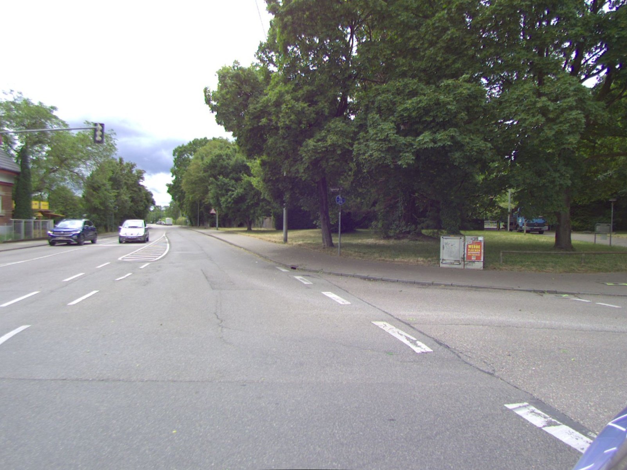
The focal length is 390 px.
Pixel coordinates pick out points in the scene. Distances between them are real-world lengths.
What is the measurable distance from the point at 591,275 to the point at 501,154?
176 inches

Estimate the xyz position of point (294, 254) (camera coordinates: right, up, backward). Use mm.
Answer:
(-903, -871, -18211)

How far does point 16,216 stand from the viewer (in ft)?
90.2

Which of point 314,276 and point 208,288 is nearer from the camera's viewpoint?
point 208,288

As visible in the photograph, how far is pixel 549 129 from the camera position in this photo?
10.8m

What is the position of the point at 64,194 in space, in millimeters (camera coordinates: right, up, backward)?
(-26355, 4171, -40705)

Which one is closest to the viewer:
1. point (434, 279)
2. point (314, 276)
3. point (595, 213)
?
point (434, 279)

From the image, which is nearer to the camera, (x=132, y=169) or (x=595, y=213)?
(x=595, y=213)

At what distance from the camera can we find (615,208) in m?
38.0

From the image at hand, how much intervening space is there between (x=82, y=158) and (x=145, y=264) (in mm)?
29580

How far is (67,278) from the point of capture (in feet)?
33.3

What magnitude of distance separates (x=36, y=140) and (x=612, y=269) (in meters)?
41.3

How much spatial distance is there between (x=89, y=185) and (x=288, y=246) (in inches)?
1203

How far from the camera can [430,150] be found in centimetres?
1161

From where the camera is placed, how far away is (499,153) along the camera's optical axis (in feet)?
42.8

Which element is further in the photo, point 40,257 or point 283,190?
point 283,190

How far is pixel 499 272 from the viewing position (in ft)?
40.3

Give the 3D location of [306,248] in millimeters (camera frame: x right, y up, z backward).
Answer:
(-397, -714, -20595)

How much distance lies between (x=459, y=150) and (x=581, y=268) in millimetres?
5734

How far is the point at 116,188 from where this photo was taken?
49719 millimetres

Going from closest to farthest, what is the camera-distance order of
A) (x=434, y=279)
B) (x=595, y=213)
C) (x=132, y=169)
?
(x=434, y=279), (x=595, y=213), (x=132, y=169)

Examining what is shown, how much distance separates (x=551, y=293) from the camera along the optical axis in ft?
31.6

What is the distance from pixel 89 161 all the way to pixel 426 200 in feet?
130
